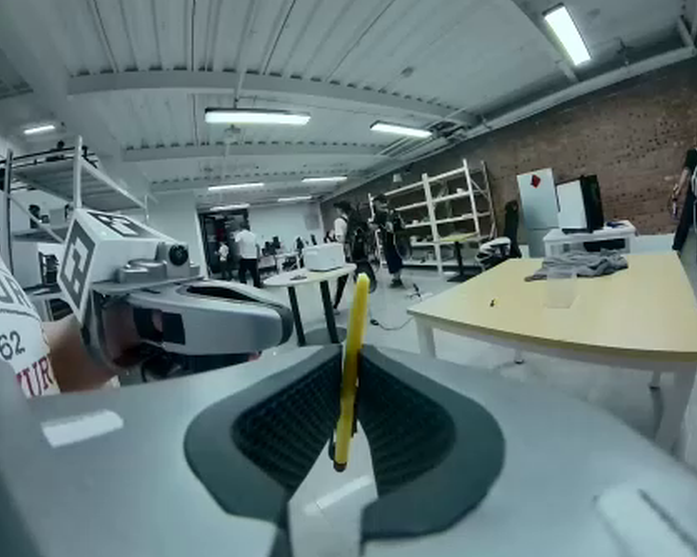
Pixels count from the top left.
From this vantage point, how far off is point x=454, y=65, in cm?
The depth is 225.4 cm.
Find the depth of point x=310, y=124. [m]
Somewhere near 3.572 m.
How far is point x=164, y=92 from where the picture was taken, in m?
It's about 1.733 m away.
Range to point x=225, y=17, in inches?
Maybe 47.7 in.
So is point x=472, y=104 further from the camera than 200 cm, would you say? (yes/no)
yes
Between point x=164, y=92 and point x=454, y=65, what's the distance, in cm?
The distance is about 333.0 cm.
